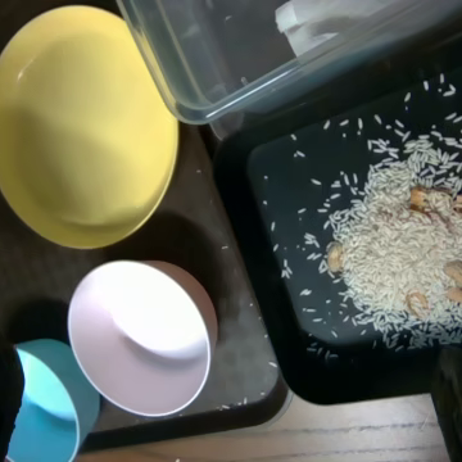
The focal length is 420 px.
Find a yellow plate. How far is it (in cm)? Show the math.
Pixel: (78, 121)
Edges: (21, 29), (129, 232)
Span in pixels = sqrt((129 - 21)**2 + (232 - 29)**2) = 230 px
True span ~ 18.1 cm
Distance = focal length * true span / span in pixels = 420 * 18.1 / 230 = 33.1 cm
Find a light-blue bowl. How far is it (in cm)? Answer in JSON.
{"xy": [55, 419], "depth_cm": 40.9}
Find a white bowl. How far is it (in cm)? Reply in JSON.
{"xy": [141, 308], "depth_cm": 34.9}
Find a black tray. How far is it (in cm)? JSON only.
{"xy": [342, 370], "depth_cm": 30.0}
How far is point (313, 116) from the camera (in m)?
0.277
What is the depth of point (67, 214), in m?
0.361
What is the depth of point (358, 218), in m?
0.278
